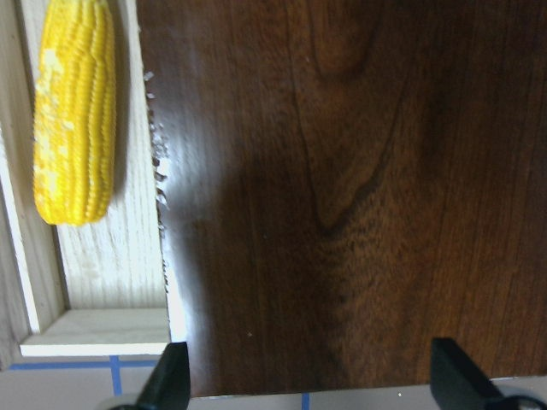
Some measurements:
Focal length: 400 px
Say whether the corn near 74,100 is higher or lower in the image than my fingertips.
higher
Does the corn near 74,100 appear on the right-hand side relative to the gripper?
no
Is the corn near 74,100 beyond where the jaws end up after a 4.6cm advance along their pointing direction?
yes
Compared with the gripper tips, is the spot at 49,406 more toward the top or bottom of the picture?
bottom
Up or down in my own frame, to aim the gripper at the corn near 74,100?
up
